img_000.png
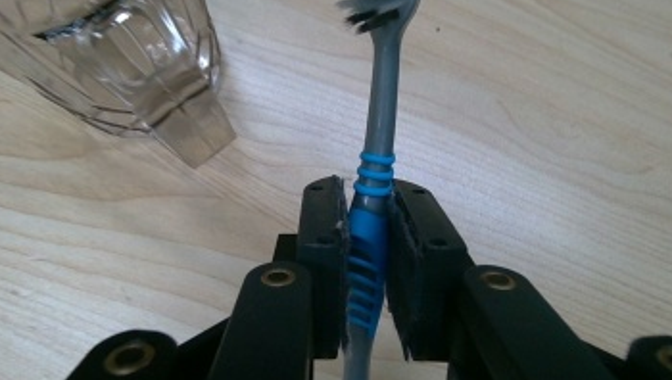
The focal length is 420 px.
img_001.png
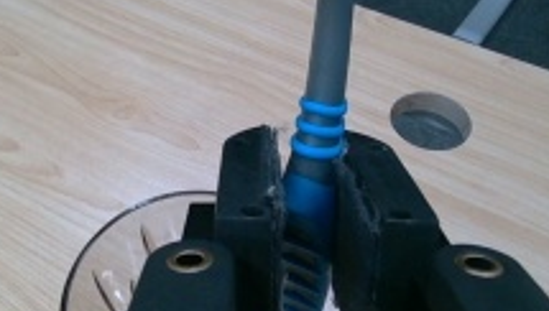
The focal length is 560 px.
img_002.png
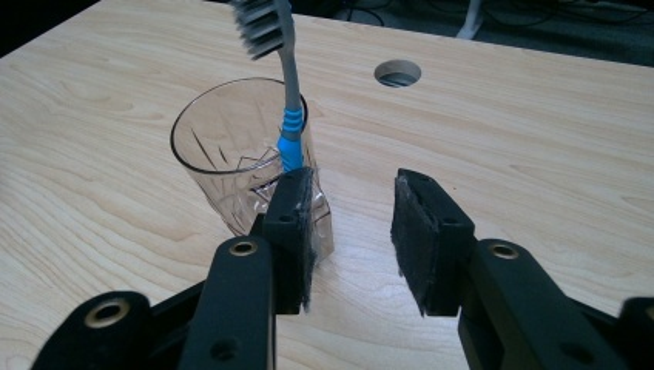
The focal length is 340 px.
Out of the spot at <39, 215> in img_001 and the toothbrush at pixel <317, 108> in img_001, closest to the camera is the toothbrush at pixel <317, 108> in img_001.
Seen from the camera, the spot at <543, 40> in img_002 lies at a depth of 146.8 cm.
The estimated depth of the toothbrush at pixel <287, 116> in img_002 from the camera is 14.2 cm.
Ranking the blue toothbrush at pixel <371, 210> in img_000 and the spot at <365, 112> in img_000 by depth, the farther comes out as the spot at <365, 112> in img_000.
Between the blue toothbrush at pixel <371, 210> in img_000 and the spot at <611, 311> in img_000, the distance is 14.6 cm.
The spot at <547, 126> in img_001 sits 34.8 cm from the camera.
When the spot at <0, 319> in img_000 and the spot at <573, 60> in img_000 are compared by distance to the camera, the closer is the spot at <0, 319> in img_000.
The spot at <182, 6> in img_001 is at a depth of 42.4 cm.
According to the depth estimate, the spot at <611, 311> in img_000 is 17.8 cm from the camera.
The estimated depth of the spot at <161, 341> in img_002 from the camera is 6.1 cm.
